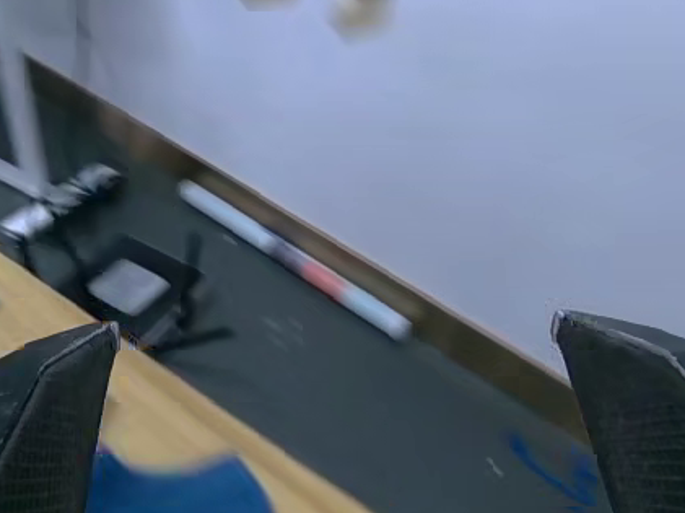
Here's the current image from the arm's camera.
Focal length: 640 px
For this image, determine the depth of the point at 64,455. Approximately 7.8 centimetres.
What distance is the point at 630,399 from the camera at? Approximately 8.7 centimetres.
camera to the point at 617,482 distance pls Approximately 9.0 centimetres.
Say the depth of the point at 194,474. Approximately 27.3 centimetres.
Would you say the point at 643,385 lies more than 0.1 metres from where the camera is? Nope.
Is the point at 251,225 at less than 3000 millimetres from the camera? Yep.
